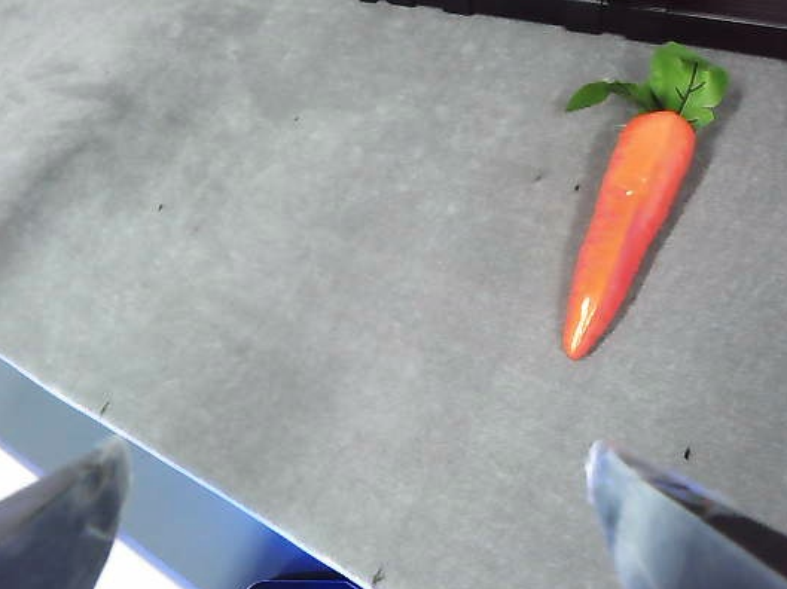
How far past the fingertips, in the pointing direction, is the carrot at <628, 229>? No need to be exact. I'd say 23 centimeters.
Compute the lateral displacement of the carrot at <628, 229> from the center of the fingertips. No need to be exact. Something like 14 centimeters to the right.
